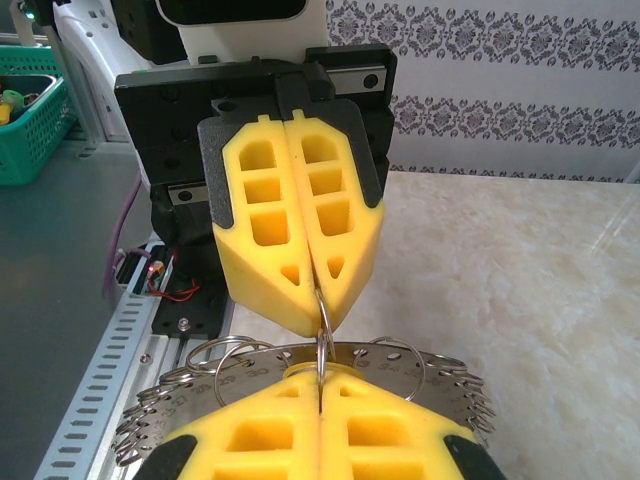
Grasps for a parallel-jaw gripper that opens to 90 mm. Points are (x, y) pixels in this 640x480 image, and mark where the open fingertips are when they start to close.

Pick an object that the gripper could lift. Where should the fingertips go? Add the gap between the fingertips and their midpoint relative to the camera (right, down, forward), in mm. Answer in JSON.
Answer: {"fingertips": [[104, 228], [151, 201]], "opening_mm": 58, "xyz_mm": [-208, -32, 425]}

